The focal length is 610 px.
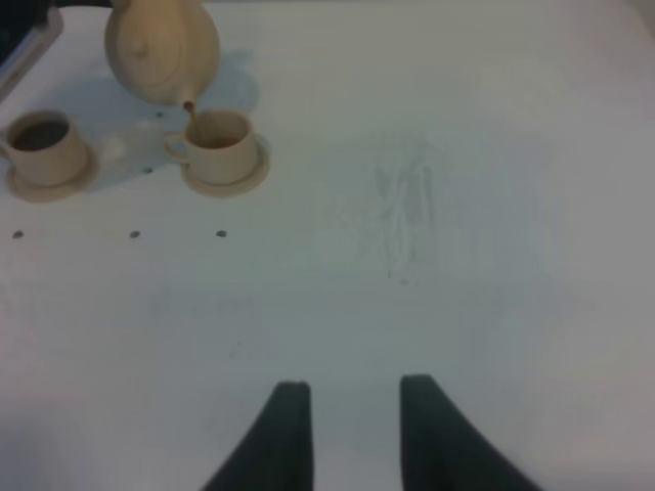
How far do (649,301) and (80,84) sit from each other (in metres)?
0.534

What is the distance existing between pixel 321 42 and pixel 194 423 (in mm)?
426

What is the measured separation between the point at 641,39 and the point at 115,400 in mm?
667

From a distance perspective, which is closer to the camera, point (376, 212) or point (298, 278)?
point (298, 278)

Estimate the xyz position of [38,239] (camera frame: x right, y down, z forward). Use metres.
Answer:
(-0.220, -0.008, 0.478)

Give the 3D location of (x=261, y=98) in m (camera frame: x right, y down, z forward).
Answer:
(-0.060, -0.143, 0.585)

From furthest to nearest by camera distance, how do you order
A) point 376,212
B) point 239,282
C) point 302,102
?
1. point 302,102
2. point 376,212
3. point 239,282

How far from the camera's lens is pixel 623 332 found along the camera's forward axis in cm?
40.3

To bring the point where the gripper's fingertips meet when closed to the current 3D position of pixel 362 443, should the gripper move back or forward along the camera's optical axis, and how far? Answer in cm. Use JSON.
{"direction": "forward", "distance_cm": 24.2}

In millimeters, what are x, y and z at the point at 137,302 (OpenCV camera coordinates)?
(-132, 37, 436)

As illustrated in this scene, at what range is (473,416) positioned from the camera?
36.9 centimetres

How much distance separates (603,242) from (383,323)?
0.177m

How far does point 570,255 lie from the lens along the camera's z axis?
0.447 meters

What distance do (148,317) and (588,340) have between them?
293 mm

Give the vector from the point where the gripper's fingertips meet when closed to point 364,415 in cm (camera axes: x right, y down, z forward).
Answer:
(1.9, 6.9, 25.3)

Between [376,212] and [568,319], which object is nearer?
[568,319]

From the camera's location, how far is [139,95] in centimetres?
45.8

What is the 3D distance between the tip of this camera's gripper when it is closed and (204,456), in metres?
0.267

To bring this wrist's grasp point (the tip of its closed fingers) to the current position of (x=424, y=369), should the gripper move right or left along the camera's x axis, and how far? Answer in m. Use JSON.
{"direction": "right", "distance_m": 0.058}

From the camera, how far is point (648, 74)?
0.584m

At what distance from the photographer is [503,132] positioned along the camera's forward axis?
0.539 metres

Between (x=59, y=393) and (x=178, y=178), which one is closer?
(x=59, y=393)

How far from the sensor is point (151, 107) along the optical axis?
22.87 inches

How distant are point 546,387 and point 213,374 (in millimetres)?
207

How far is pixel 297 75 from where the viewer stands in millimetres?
608

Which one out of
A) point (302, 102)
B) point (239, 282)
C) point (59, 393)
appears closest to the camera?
point (59, 393)

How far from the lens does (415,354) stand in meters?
0.399
